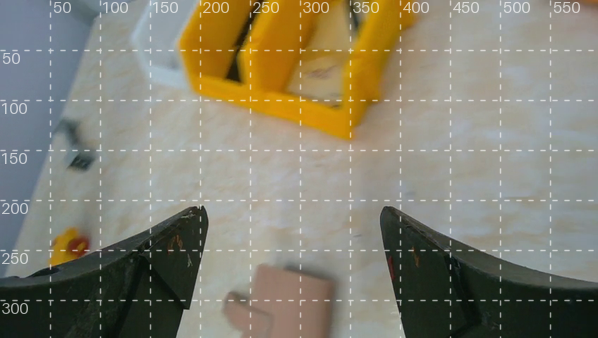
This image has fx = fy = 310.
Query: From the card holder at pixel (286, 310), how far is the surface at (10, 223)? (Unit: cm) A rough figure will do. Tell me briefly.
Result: Around 66cm.
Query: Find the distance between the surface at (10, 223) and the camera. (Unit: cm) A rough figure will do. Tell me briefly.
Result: It's roughly 62cm from the lens.
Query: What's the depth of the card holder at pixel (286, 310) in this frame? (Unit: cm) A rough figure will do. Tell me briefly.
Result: It's 29cm away.
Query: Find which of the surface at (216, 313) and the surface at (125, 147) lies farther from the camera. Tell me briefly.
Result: That's the surface at (125, 147).
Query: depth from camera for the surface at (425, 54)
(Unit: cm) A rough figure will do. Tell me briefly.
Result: Estimated at 30cm.
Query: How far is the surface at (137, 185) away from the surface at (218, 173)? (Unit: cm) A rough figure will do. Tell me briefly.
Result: Roughly 16cm.
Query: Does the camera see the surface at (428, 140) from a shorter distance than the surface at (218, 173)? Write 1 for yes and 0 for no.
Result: 1
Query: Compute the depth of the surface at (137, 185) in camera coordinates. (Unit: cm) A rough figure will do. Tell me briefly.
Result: Roughly 46cm.
